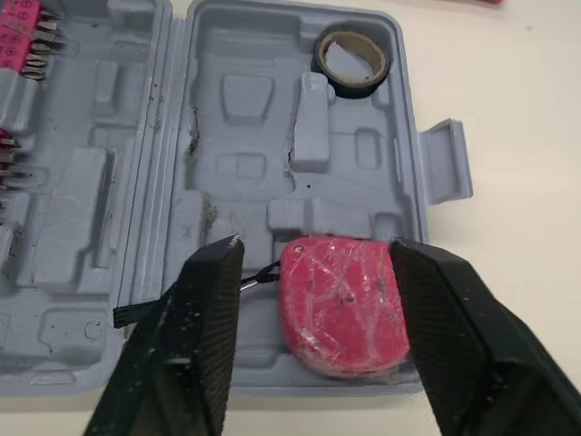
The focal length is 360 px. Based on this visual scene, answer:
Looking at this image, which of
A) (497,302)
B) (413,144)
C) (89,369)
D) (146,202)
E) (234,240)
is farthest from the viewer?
(413,144)

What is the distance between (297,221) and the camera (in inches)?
6.56

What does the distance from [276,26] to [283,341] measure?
0.562 feet

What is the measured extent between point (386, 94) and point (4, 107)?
0.187 m

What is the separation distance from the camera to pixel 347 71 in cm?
19.8

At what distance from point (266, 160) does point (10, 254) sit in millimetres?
118

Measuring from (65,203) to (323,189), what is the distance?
116mm

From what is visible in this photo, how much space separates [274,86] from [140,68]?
7.1cm

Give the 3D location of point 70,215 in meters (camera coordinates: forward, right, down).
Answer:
(0.150, -0.095, -0.002)

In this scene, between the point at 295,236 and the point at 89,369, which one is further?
the point at 295,236

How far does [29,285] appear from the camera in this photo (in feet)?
0.481

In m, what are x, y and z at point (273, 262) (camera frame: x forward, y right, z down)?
(0.162, -0.009, 0.019)

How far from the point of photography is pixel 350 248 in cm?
15.4

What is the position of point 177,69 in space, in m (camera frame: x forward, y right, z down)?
(0.180, -0.059, -0.077)

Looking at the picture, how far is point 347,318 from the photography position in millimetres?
141

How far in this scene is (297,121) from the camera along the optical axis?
0.588ft

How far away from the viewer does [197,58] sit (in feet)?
0.617

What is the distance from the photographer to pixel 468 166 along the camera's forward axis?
0.528ft

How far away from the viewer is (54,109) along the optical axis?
0.175 meters

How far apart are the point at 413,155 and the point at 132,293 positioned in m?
0.143

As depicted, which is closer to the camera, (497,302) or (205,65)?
(497,302)

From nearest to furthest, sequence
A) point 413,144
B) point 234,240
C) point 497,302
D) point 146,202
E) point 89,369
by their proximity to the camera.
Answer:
point 497,302, point 234,240, point 89,369, point 146,202, point 413,144
